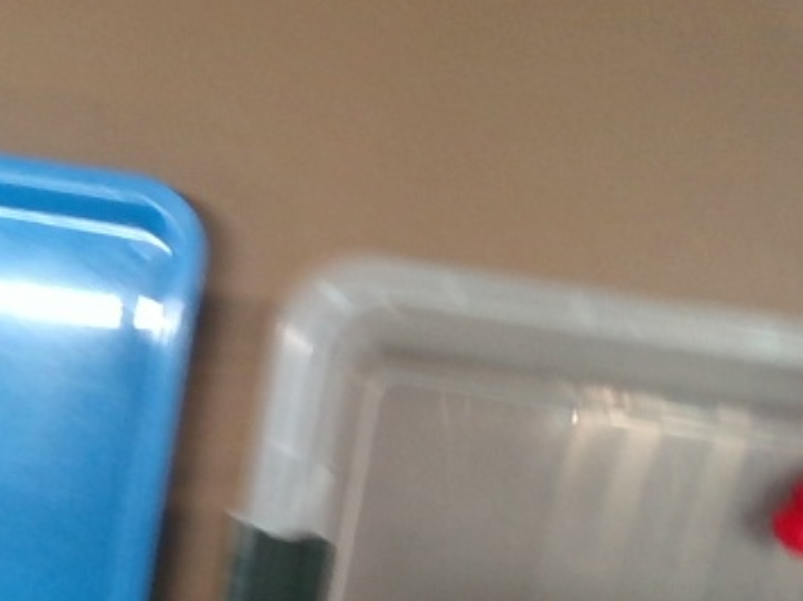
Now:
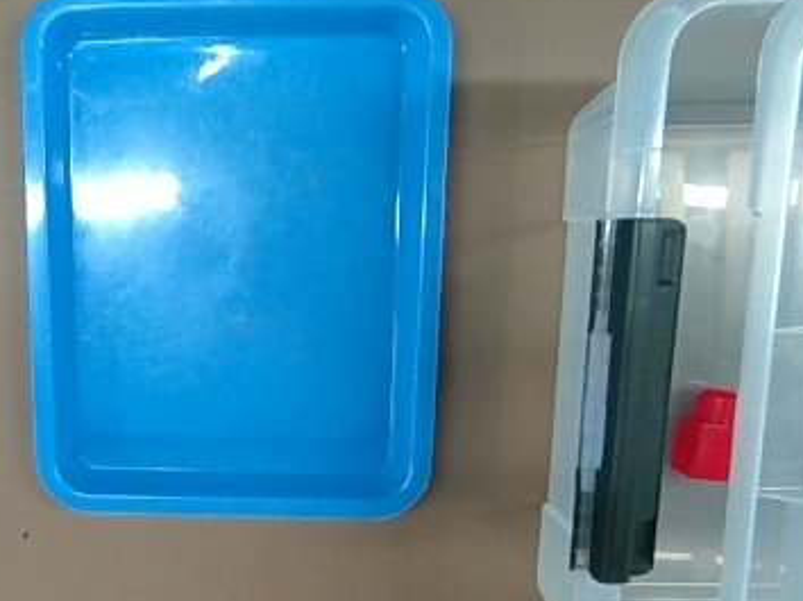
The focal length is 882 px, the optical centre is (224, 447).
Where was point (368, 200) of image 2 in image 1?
[105, 408]
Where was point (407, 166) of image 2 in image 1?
[148, 379]
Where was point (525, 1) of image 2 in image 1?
[304, 219]
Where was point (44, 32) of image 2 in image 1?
out of view
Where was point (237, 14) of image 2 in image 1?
out of view
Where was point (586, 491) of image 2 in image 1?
out of view
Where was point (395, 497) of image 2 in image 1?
out of view
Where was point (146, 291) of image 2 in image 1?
out of view
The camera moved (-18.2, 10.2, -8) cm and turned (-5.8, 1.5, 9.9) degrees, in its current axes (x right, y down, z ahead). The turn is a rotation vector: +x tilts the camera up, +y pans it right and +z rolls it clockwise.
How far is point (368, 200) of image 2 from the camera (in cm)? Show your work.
Same point in image 1: (105, 408)
Lens distortion: small
Without the rotation = (105, 408) rotated by (5.8, -1.5, -9.9) degrees = (68, 341)
Shift in x = 68 - 368 = -300 px
Pixels from centre = 68 - 224 = -156 px
Depth = (focal length * move right - pixels from centre * move ahead) / shift = (882 * (-18.2) - (-156) * (-8)) / (-300) = (-16052.4 - 1248) / (-300) = -17300.4 / (-300) = 57.7 cm
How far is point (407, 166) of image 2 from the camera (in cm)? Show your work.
Same point in image 1: (148, 379)
Lens distortion: small
Without the rotation = (148, 379) rotated by (5.8, -1.5, -9.9) degrees = (105, 305)
Shift in x = 105 - 407 = -302 px
Pixels from centre = 105 - 224 = -119 px
Depth = (focal length * move right - pixels from centre * move ahead) / shift = (882 * (-18.2) - (-119) * (-8)) / (-302) = (-16052.4 - 952) / (-302) = -17004.4 / (-302) = 56.3 cm
